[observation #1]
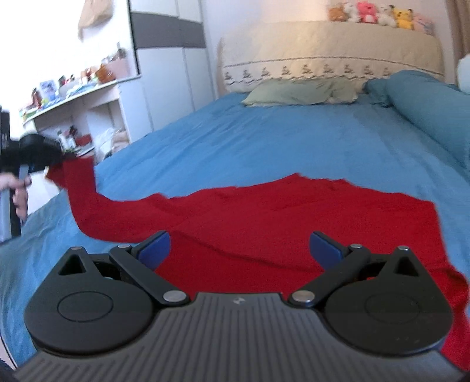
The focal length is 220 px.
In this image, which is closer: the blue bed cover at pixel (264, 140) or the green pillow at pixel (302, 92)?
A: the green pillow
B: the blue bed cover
B: the blue bed cover

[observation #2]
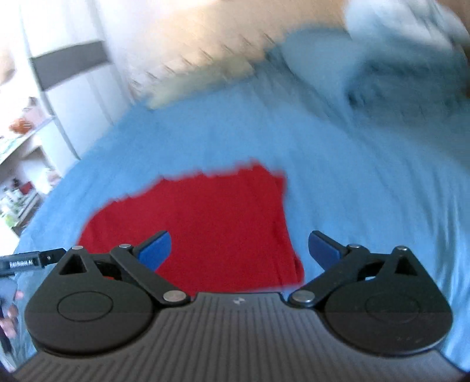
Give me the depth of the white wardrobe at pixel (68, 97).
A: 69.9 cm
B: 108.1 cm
B: 108.1 cm

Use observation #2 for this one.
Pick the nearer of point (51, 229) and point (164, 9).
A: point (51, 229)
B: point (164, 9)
A: point (51, 229)

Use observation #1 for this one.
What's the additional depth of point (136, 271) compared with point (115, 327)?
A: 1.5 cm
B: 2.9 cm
B: 2.9 cm

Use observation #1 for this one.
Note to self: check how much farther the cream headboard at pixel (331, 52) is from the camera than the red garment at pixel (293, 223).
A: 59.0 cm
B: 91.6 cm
B: 91.6 cm

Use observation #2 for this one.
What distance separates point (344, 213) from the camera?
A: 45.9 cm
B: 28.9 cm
B: 28.9 cm

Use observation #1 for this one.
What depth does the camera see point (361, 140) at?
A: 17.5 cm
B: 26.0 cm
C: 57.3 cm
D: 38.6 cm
C: 57.3 cm

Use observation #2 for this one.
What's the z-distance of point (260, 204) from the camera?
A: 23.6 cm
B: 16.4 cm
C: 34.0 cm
C: 34.0 cm

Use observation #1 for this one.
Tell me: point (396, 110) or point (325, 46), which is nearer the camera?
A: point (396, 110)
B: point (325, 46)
A: point (396, 110)

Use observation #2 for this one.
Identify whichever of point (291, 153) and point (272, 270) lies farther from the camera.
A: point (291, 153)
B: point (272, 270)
A: point (291, 153)

